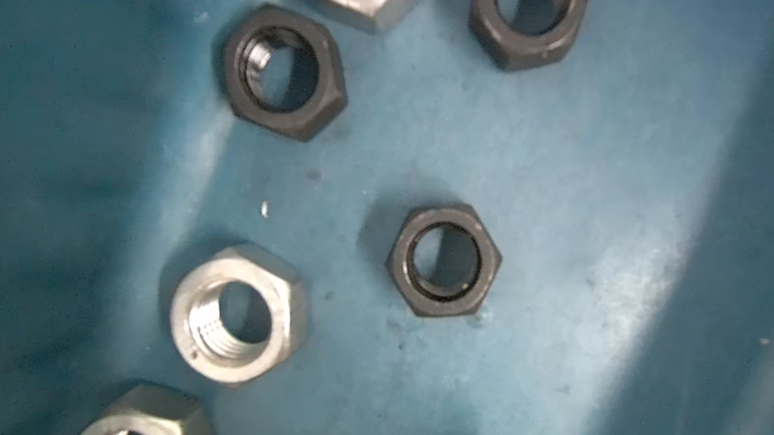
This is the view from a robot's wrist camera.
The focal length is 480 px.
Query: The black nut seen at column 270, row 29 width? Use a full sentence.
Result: The width of the black nut seen at column 270, row 29 is 25 millimetres.
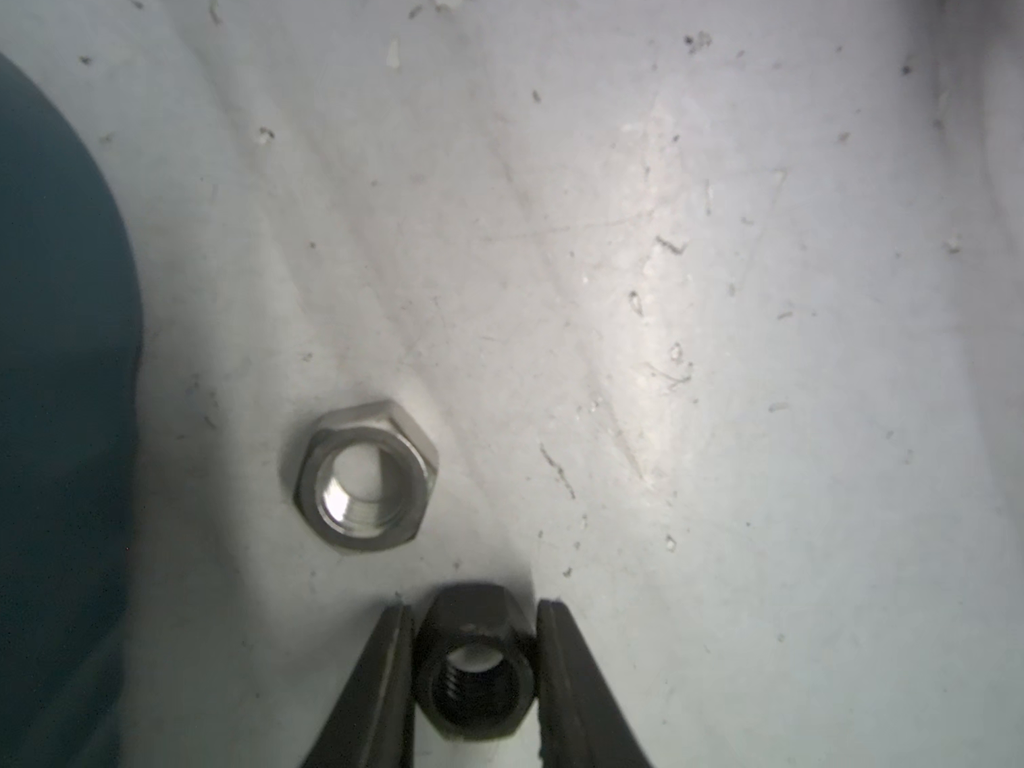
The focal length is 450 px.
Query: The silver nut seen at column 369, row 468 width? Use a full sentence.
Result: The width of the silver nut seen at column 369, row 468 is 23 millimetres.
